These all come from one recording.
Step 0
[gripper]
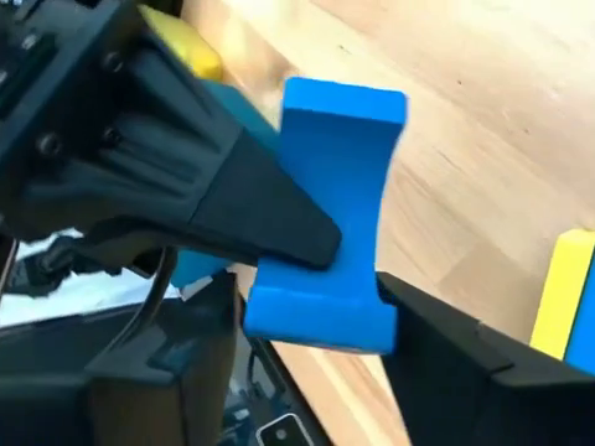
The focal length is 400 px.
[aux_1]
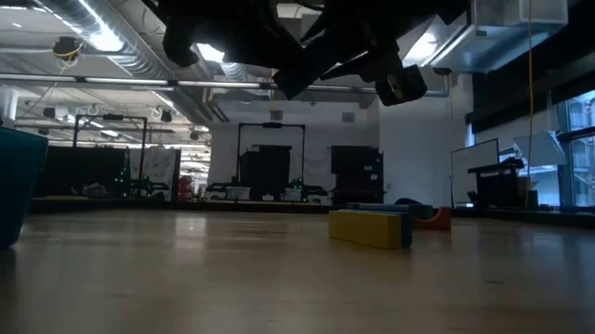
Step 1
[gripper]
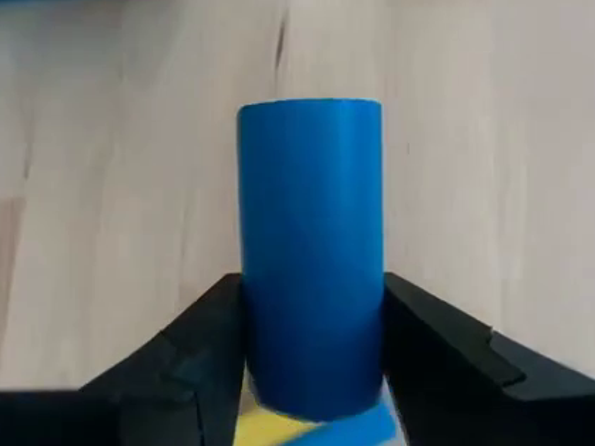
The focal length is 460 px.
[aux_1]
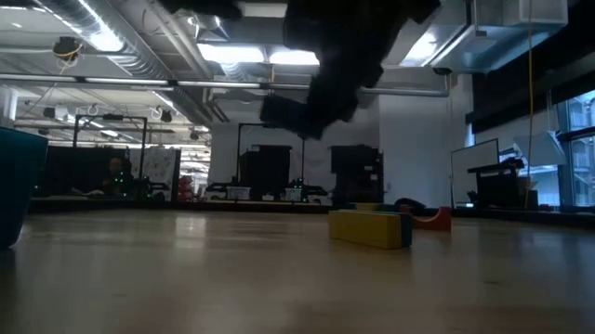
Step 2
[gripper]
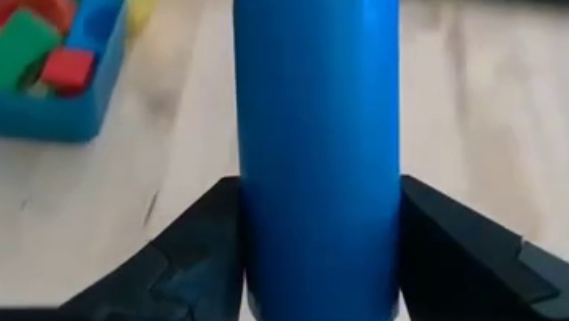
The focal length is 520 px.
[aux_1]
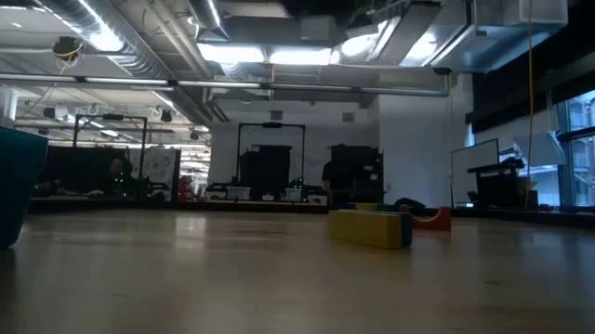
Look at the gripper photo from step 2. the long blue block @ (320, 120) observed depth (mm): 82
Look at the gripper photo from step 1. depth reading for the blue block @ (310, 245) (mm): 82
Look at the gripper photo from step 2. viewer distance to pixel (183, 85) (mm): 430
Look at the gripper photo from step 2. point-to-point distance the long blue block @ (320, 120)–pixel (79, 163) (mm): 337
